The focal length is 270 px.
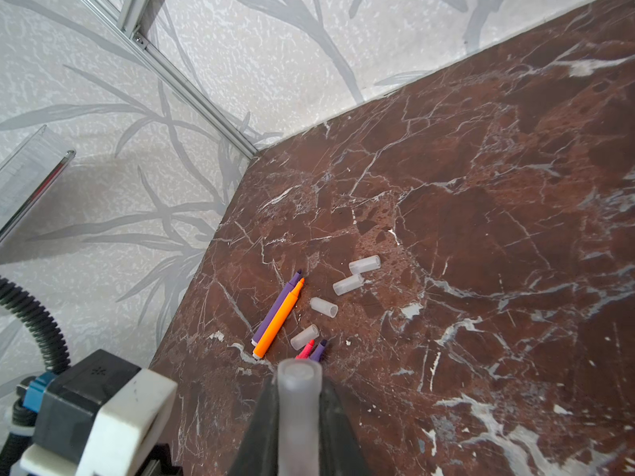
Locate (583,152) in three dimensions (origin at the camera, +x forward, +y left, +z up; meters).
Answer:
(0.264, -0.238, 0.072)

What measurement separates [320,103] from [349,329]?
0.49m

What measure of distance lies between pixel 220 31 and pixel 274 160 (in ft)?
0.90

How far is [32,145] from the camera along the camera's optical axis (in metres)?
0.41

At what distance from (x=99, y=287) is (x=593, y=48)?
863mm

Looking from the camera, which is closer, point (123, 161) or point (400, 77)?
point (400, 77)

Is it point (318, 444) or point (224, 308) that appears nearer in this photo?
point (318, 444)

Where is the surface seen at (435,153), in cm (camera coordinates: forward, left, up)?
(36.7, -15.3, 10.4)

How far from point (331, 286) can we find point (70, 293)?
563mm

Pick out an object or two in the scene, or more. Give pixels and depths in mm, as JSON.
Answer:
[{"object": "frosted cap", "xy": [299, 428], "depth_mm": 70}, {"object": "orange pen", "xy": [281, 319], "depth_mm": 379}]

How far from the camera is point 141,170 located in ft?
2.04

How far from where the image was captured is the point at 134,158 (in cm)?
61.0

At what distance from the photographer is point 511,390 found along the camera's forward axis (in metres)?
0.21

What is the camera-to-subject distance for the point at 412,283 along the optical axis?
0.30 m

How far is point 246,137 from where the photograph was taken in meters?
0.80

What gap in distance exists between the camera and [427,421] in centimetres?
23.1

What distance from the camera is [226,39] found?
1.826 feet

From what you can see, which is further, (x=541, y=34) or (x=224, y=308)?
(x=224, y=308)
